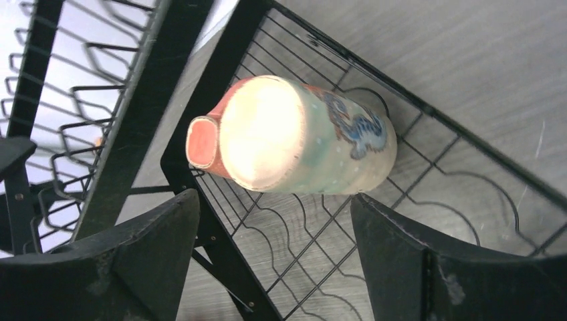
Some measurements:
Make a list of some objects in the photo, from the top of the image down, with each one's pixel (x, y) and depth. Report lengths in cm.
- white ceramic mug: [277, 134]; 16.6 cm
- black wire rack: [301, 249]; 34.3 cm

